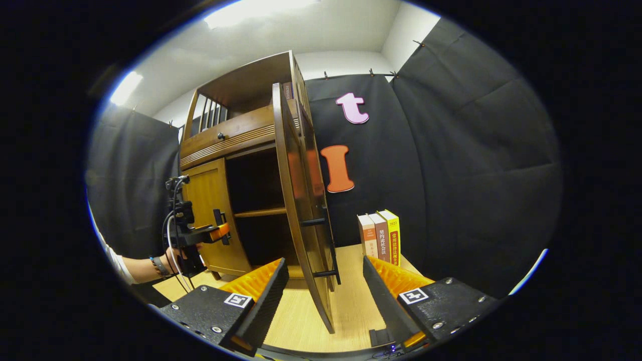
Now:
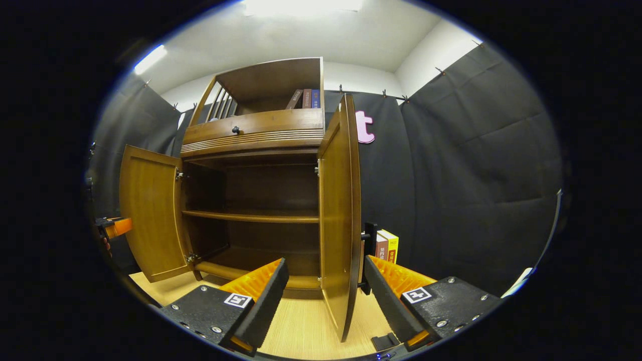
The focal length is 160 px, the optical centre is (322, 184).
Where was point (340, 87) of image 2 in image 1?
[325, 74]
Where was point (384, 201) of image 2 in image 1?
[389, 180]
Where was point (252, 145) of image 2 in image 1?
[237, 147]
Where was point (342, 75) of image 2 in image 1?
[327, 63]
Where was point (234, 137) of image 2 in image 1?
[222, 142]
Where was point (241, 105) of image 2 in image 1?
[230, 110]
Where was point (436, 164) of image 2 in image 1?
[437, 135]
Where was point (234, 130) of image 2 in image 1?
[220, 136]
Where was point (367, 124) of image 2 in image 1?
[358, 105]
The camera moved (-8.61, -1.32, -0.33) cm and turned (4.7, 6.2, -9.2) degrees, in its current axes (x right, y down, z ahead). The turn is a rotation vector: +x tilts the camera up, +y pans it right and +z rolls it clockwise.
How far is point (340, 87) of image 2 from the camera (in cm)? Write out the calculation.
Same point in image 1: (325, 74)
Lens distortion: too large to triangulate
Depth by eye ≈ 103.5 cm
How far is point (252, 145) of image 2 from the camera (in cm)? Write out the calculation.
Same point in image 1: (237, 147)
Lens distortion: too large to triangulate
Depth by eye ≈ 43.1 cm
